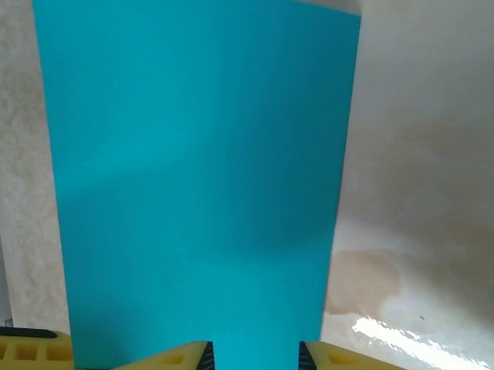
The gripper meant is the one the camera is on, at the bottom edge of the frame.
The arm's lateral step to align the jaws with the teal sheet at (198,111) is 2 centimeters to the left.
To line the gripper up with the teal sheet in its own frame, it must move 5 centimeters up.
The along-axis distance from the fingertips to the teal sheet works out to 5 centimeters.
